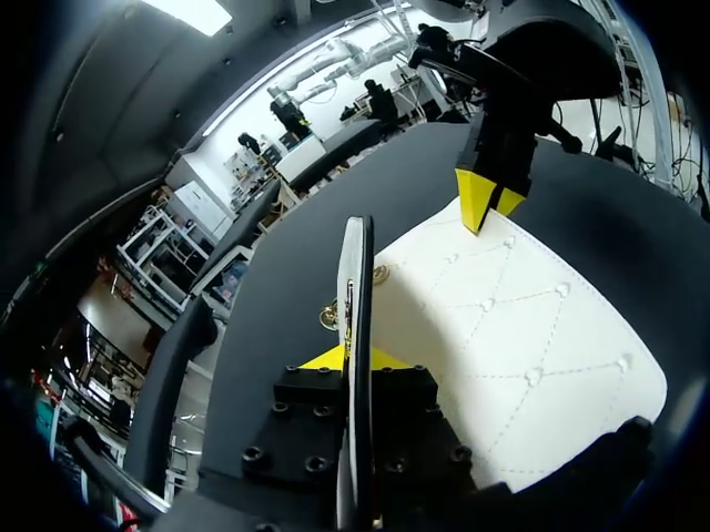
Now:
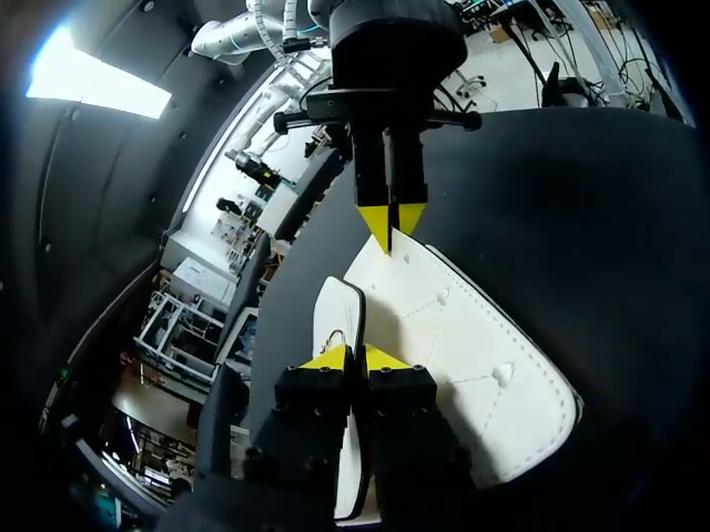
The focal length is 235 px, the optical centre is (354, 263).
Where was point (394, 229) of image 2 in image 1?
[491, 210]
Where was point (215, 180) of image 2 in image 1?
[245, 113]
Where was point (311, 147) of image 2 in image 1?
[349, 112]
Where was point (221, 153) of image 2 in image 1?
[261, 88]
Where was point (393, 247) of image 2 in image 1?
[484, 227]
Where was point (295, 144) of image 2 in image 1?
[336, 104]
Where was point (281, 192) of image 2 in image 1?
[309, 143]
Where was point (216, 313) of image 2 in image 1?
[204, 243]
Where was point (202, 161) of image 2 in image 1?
[239, 91]
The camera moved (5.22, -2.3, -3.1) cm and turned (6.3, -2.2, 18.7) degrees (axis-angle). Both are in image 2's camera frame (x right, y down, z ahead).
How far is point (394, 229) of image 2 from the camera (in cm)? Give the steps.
Match in image 1: (491, 210)
Lens distortion: too large to triangulate
Depth by eye ≈ 16.2 cm
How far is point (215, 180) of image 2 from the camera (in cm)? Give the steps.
Match in image 1: (245, 113)
Lens distortion: too large to triangulate
Depth by eye ≈ 484.0 cm
